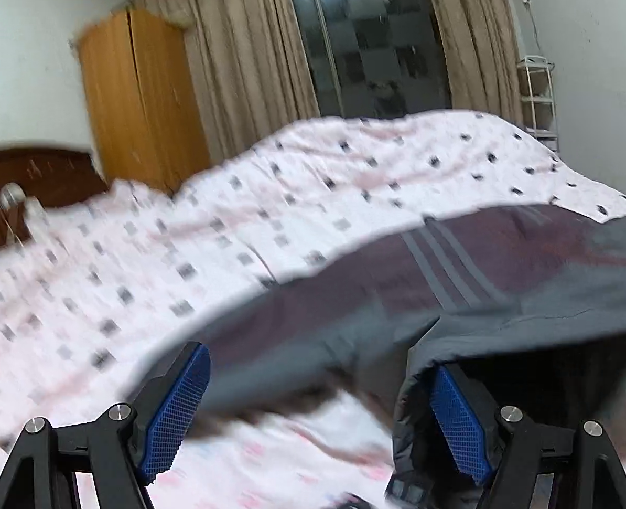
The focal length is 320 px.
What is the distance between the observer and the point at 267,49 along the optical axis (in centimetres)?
173.6

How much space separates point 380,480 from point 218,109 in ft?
7.190

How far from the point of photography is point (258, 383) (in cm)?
23.1

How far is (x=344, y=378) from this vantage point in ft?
0.849

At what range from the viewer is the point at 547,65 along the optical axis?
134.6cm

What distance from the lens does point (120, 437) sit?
0.059 meters

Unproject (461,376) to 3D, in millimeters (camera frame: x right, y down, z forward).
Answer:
(46, 37, 87)

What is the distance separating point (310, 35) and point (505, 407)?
2.251 metres

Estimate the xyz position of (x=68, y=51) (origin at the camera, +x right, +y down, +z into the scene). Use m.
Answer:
(-1.407, -1.195, 1.186)

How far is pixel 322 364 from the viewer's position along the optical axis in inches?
9.03

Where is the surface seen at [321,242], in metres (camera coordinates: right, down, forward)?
(0.015, -0.023, 0.593)

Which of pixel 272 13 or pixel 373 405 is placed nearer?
pixel 373 405

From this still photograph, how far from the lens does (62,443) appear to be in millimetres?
54

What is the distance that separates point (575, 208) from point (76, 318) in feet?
3.237

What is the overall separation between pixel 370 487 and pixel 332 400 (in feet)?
0.290

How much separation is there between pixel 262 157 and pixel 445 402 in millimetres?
942

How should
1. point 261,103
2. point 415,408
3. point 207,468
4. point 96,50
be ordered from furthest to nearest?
point 261,103 > point 96,50 > point 207,468 > point 415,408

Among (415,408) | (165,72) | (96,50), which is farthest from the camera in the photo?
(165,72)

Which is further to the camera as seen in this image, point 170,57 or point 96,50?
point 170,57

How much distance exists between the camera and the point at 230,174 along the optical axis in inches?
35.93

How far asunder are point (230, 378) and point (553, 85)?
226.4 cm

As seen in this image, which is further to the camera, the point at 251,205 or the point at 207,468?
the point at 251,205

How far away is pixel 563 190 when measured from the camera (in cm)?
56.8
